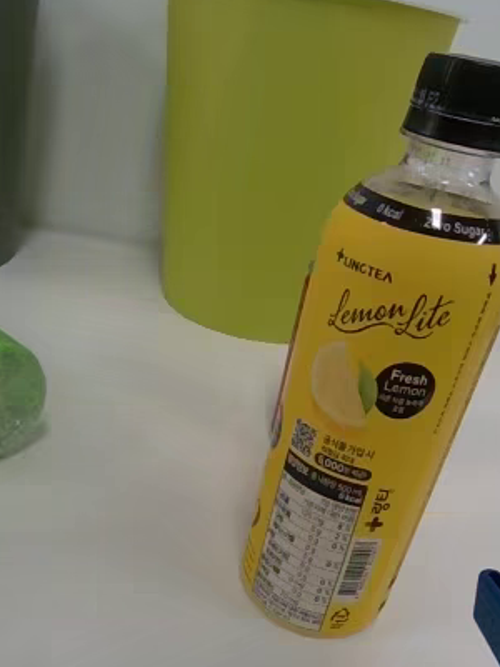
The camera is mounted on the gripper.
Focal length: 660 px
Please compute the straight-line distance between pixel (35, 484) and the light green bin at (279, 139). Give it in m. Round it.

around 0.25 metres

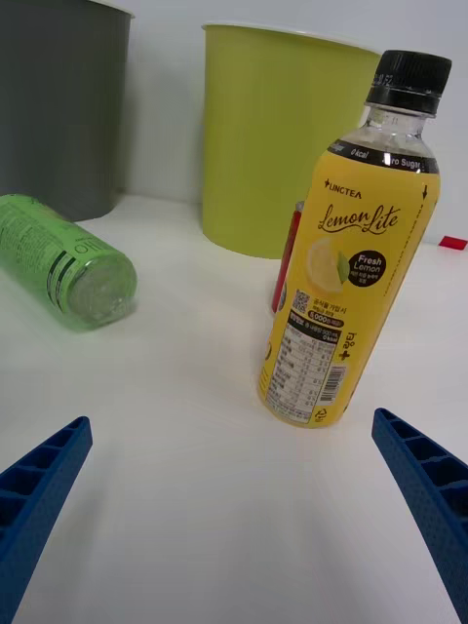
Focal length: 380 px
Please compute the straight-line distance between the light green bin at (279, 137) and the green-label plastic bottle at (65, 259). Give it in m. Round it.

around 0.25 metres

